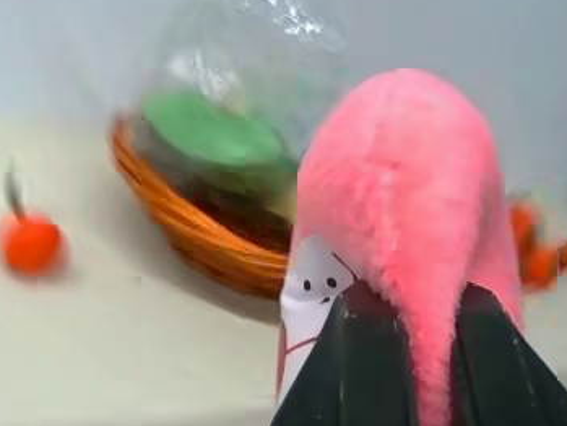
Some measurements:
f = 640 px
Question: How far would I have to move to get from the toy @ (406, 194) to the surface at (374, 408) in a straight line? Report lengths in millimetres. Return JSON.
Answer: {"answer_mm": 31}

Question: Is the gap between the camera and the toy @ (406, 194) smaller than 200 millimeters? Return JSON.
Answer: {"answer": true}

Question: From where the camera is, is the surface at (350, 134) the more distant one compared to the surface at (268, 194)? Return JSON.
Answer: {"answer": false}

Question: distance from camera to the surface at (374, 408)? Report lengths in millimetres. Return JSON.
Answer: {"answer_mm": 63}

